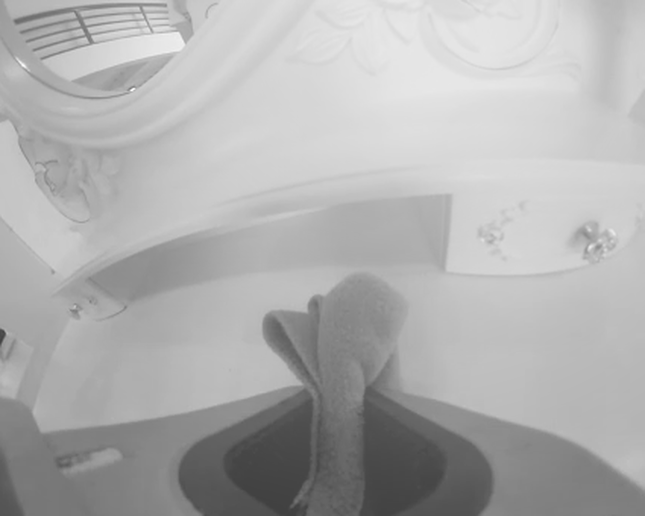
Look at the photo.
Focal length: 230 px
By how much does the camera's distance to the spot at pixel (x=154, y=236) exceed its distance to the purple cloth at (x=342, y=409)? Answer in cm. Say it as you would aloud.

Six centimetres

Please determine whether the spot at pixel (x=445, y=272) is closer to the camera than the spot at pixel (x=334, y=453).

No

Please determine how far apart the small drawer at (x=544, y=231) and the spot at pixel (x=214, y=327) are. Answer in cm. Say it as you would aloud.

Twenty-five centimetres

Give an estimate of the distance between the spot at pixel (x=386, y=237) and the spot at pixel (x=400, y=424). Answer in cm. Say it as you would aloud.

Fifteen centimetres

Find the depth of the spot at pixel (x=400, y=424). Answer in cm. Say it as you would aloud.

Seven centimetres

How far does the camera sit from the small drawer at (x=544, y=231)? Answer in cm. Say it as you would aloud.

Nine centimetres

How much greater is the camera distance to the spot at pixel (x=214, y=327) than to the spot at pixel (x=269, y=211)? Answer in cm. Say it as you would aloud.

Eight centimetres

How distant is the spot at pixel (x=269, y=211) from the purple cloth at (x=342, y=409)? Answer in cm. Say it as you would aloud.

Nine centimetres

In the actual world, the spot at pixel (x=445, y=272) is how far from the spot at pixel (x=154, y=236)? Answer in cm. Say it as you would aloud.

Twenty-one centimetres

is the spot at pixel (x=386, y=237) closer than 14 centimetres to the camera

No

